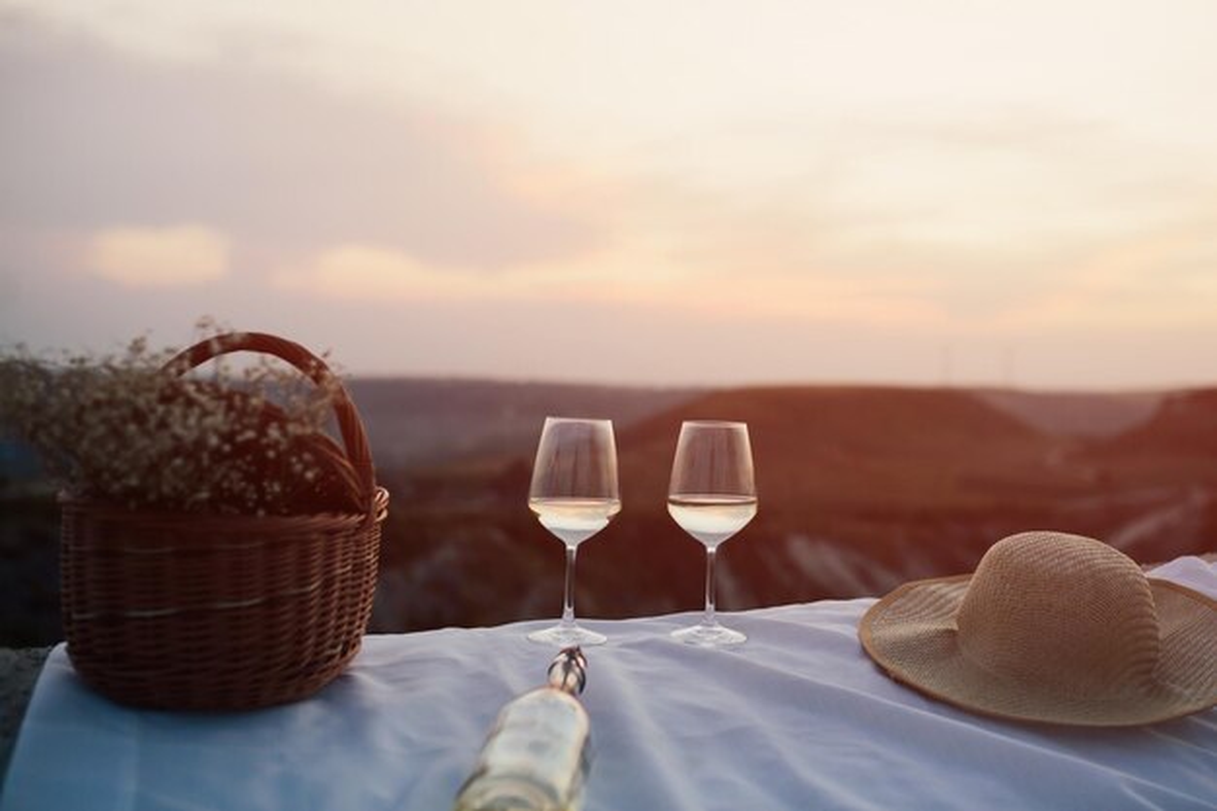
Q: What depth does the camera see the hat crown at?
A. 1.6 m
B. 0.9 m
A: A
Q: depth of the wine glass located at (574, 504)
A. 9.4 m
B. 5.3 m
C. 3.0 m
D. 1.7 m
A: D
Q: Which sits further from the lens, the spot at pixel (714, 467) or the basket handle?
A. the spot at pixel (714, 467)
B. the basket handle
A: A
